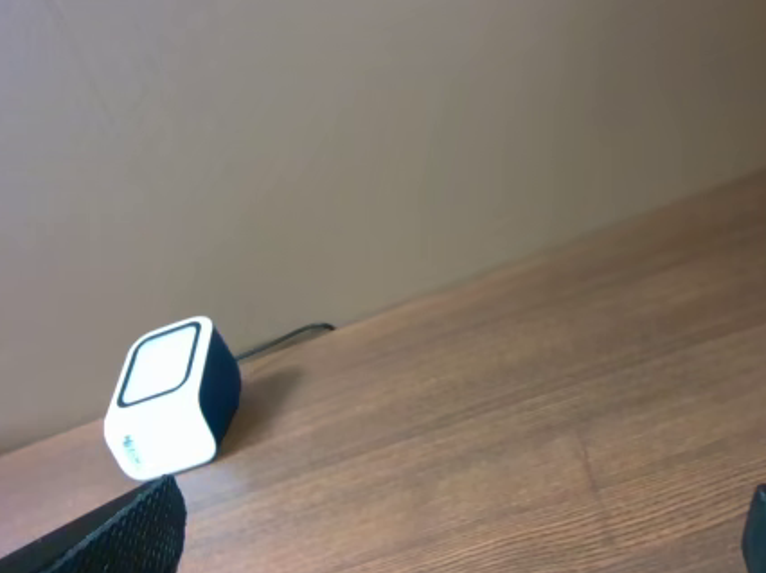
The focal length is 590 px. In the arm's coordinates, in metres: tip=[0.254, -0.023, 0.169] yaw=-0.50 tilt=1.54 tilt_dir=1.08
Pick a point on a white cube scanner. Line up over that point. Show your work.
White cube scanner: at (171, 412)
Where the gripper would land: below the picture
Error right in the picture: about -0.296 m
Error up in the picture: about 0.306 m
Picture right, in the arm's axes = (cos(yaw), sin(yaw)) = (cos(-0.50), sin(-0.50)) = (0.878, -0.479)
Picture up, in the arm's axes = (-sin(yaw), cos(yaw)) = (0.479, 0.878)
Move = error right * picture right + error up * picture up = -0.296 * (0.878, -0.479) + 0.306 * (0.479, 0.878) = (-0.113, 0.410) m
Goal = tip + move = (0.254, -0.023) + (-0.113, 0.410) = (0.141, 0.387) m
Length of the move = sqrt((-0.113)^2 + 0.410^2) = 0.425 m
Lined up before the move (within 0.02 m)? 0.425 >= 0.02, so no
